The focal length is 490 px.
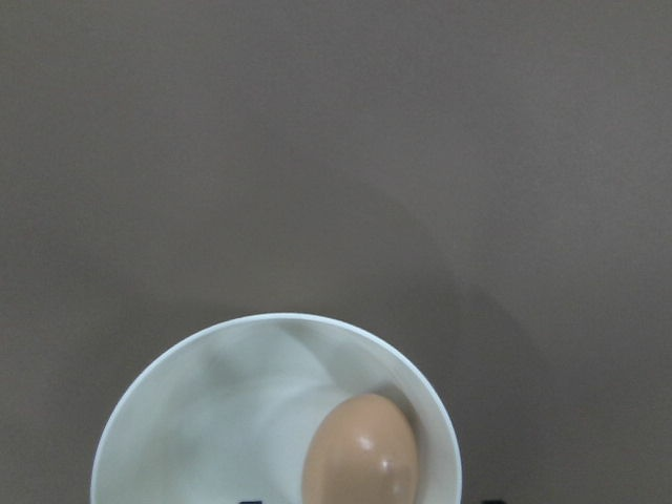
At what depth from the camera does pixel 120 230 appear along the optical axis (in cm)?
19.1

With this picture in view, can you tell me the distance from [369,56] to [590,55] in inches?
3.73

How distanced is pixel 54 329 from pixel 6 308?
0.063 ft

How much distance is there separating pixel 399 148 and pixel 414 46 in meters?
0.041

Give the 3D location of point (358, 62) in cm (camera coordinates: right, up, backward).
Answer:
(0.9, 7.7, -19.6)

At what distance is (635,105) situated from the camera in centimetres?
20.9

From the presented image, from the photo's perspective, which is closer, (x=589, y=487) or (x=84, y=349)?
(x=84, y=349)

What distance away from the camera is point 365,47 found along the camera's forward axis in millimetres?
196

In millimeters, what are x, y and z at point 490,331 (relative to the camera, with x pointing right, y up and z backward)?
(66, -33, -209)

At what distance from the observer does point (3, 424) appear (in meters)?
0.192

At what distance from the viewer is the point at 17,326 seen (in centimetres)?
19.0

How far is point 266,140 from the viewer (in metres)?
0.194

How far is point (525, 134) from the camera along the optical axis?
0.672 feet

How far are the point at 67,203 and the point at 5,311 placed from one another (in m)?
0.049

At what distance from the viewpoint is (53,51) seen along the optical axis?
0.603ft

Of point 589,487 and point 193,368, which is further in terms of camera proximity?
point 589,487

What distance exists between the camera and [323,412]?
0.654 ft

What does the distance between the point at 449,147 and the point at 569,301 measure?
8.5cm

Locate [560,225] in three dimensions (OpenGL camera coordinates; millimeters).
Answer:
(96, 13, -209)

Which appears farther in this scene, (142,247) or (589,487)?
(589,487)

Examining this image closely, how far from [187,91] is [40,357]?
0.119m
